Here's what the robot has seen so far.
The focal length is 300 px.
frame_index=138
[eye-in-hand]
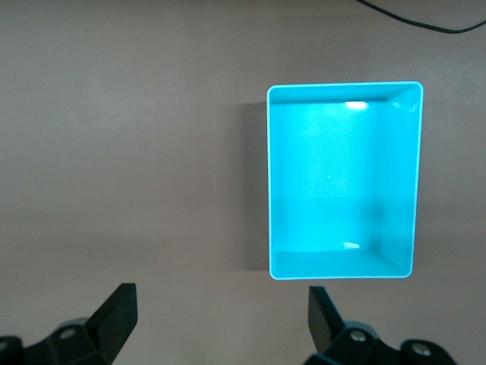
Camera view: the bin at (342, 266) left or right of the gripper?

Right

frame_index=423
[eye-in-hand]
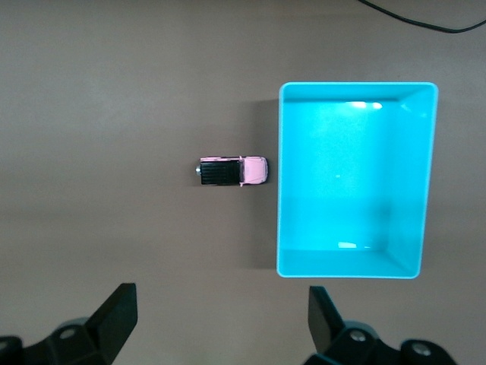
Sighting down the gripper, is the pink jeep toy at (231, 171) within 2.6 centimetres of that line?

No

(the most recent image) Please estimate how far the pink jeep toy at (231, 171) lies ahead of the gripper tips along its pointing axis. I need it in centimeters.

37.9 centimetres

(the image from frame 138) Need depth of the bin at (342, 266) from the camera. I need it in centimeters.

53.4 centimetres

